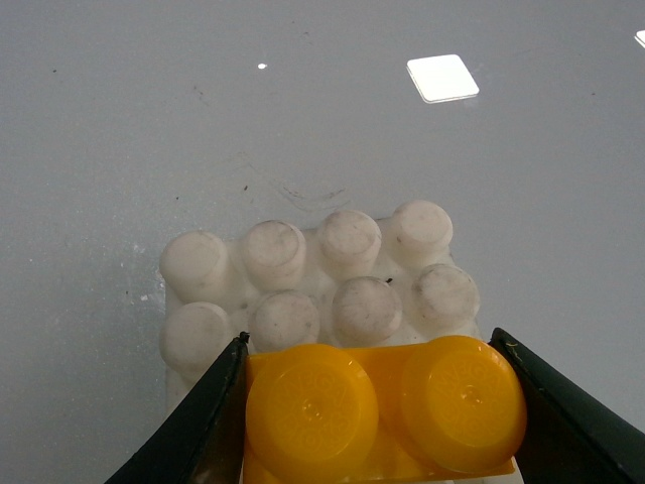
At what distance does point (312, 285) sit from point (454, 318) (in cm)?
5.4

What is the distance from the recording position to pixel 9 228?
0.634 ft

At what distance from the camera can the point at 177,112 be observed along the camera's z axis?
236mm

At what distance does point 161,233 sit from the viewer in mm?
194

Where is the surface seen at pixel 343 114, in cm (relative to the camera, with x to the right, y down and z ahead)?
(1.2, -8.0, 24.0)

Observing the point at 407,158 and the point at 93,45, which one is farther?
the point at 93,45

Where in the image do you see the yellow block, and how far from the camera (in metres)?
(384, 412), 0.083 metres

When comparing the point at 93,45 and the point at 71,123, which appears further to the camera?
the point at 93,45

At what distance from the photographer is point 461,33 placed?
0.938 feet

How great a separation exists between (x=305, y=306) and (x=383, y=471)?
2.88 inches

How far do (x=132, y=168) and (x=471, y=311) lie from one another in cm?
18.1

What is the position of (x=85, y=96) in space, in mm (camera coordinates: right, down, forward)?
(-143, -91, 240)

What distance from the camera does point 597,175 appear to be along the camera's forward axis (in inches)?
8.75

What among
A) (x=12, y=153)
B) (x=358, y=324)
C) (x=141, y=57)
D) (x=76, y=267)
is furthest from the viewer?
(x=141, y=57)

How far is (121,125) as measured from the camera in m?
0.23

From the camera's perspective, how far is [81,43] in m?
0.26

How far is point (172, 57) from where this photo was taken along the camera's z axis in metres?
0.26
